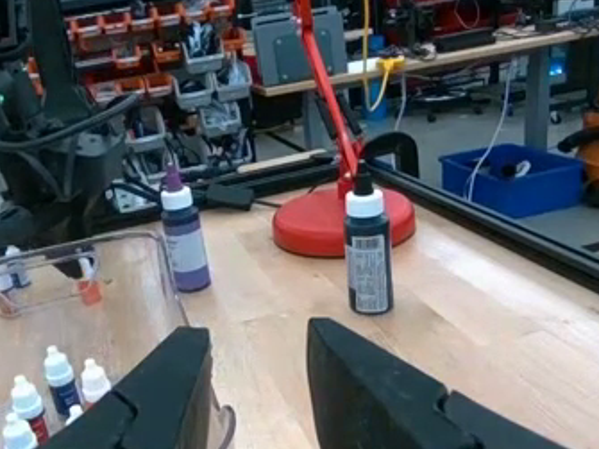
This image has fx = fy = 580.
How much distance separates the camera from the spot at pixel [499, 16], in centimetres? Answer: It's 373.0 cm away.
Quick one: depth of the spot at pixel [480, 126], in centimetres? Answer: 321.7 cm.
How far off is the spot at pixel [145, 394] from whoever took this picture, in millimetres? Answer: Roughly 70 mm from the viewpoint.
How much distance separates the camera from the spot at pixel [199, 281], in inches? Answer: Maybe 21.3 in.
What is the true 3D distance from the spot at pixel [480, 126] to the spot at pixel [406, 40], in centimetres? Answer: Close to 75.9 cm.
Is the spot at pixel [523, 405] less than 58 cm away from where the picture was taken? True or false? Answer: true
